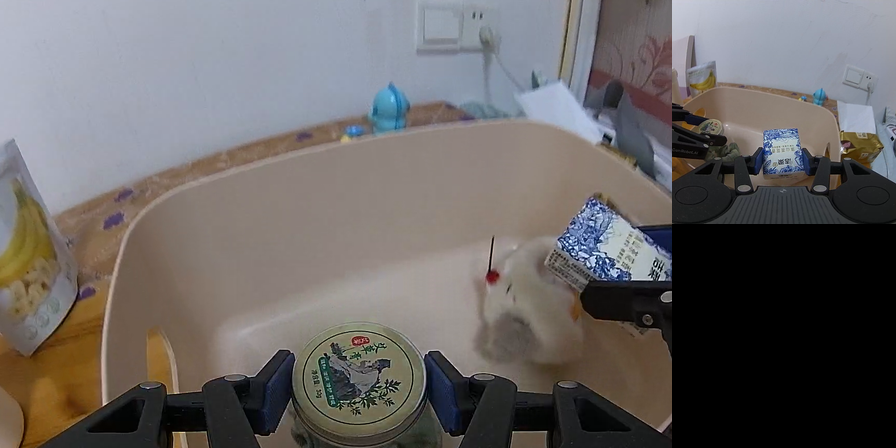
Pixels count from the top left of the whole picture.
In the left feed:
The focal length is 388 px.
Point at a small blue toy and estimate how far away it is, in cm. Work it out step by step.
Location: (390, 109)
Endpoints: (368, 111), (409, 104)
Size in pixels = √((409 − 368)² + (111 − 104)²) = 42 px
Actual size ≈ 5.2 cm
Depth = focal length × actual size / size in pixels = 388 × 5.2 / 42 = 48.0 cm
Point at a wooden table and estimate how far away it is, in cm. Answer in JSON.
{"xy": [50, 394], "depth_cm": 21.8}
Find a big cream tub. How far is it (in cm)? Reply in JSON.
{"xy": [309, 171], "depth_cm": 21.6}
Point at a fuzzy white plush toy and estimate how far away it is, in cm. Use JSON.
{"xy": [527, 306], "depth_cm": 22.3}
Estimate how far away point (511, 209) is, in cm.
28.7
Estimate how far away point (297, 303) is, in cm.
26.9
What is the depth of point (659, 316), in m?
0.111
